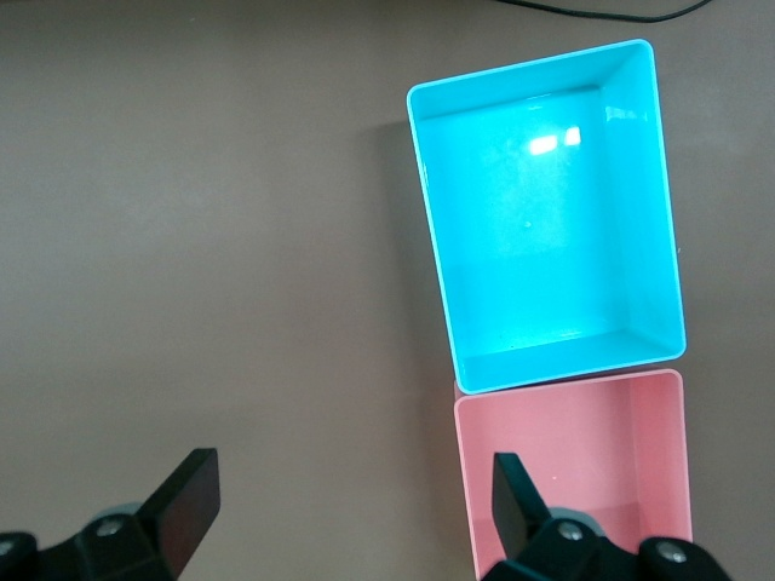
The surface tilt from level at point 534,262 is 0 deg.
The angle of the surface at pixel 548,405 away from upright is 90 deg.
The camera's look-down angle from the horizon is 83 deg.
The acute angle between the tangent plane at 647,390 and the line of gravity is 5 deg.
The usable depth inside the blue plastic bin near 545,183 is 0.10 m.
